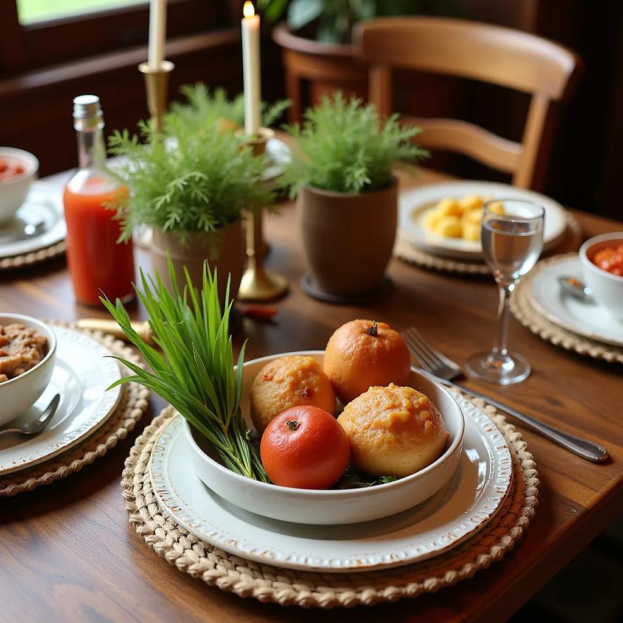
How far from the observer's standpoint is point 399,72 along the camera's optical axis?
2.63 m

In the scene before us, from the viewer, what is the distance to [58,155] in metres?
2.58

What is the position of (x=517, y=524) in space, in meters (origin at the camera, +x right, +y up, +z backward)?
(0.19, -0.19, -0.71)

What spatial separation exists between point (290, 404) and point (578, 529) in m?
0.30

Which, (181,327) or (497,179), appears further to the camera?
(497,179)

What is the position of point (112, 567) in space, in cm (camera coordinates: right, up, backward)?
(-18, -23, -69)

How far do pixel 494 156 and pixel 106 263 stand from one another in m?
0.98

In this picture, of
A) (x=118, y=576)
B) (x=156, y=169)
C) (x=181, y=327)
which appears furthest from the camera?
(x=156, y=169)

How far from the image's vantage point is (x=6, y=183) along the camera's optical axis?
1.29m

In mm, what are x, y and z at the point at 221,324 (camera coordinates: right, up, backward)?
(-90, -13, -789)

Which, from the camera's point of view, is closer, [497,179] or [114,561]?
[114,561]

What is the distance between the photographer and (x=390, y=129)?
44.1 inches

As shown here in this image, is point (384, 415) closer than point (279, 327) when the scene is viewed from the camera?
Yes

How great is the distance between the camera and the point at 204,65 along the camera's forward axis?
2.86 m

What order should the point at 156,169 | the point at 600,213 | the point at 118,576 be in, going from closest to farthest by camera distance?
the point at 118,576 → the point at 156,169 → the point at 600,213

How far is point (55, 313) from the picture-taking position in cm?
115

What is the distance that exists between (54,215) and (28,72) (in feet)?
4.27

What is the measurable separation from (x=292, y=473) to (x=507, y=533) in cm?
20

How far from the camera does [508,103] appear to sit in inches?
115

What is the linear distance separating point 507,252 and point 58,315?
635 mm

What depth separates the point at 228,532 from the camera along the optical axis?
2.23 feet

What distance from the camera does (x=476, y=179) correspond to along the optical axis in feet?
10.3

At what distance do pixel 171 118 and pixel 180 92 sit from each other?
6.07 feet
